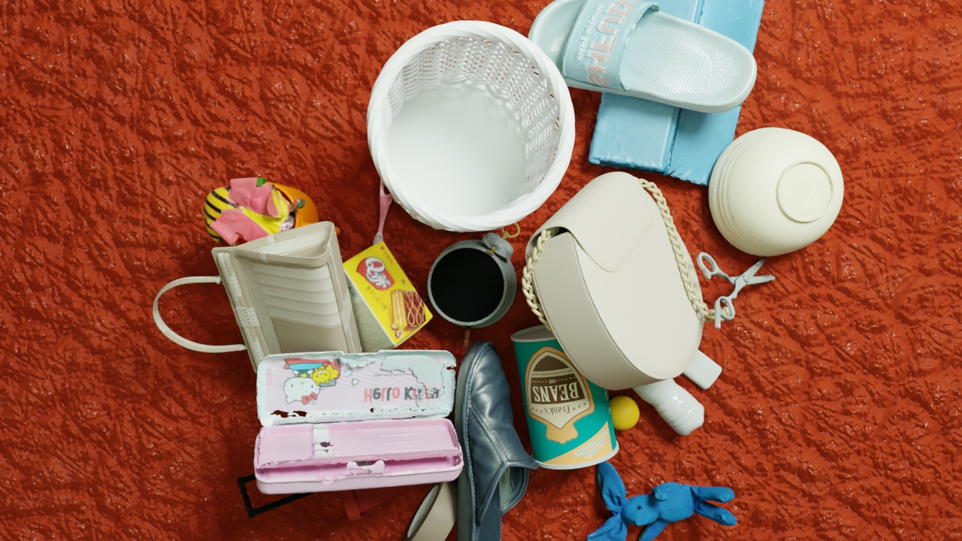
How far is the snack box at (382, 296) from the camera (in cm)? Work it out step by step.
Edges: (350, 258), (405, 341)
True span ~ 11.2 cm
Span in pixels = sqrt((405 - 350)**2 + (341 - 258)**2) = 100 px
Focal length ~ 690 px
Depth = focal length * true span / span in pixels = 690 * 11.2 / 100 = 77.3 cm
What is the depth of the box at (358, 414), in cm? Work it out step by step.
Edges: (254, 448), (461, 448)
True span ~ 20.4 cm
Span in pixels = 461 - 254 = 207 px
Depth = focal length * true span / span in pixels = 690 * 20.4 / 207 = 68.0 cm
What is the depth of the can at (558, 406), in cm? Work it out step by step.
Edges: (543, 325), (570, 469)
True span ~ 16.6 cm
Span in pixels = sqrt((570 - 543)**2 + (469 - 325)**2) = 147 px
Depth = focal length * true span / span in pixels = 690 * 16.6 / 147 = 77.9 cm
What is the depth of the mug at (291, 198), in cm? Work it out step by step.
Edges: (230, 185), (318, 216)
True span ~ 10.4 cm
Span in pixels = sqrt((318 - 230)**2 + (216 - 185)**2) = 93 px
Depth = focal length * true span / span in pixels = 690 * 10.4 / 93 = 77.2 cm
